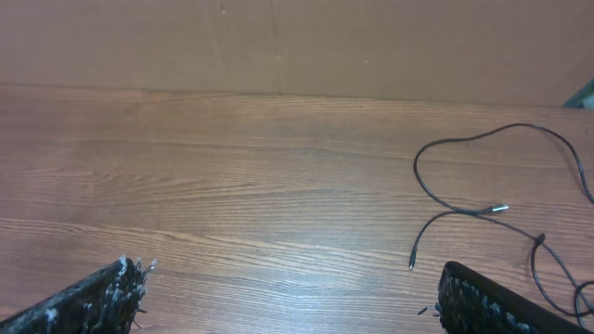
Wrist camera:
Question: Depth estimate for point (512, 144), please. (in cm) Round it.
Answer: 66 centimeters.

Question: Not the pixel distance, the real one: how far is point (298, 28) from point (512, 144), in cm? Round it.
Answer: Around 53 centimeters, point to point.

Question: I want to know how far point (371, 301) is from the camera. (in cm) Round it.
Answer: It's roughly 52 centimeters from the lens.

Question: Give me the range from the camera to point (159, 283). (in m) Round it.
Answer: Depth: 0.55 meters.

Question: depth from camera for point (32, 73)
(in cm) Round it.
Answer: It's about 80 centimeters away.

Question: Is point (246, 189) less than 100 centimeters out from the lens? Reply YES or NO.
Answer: YES

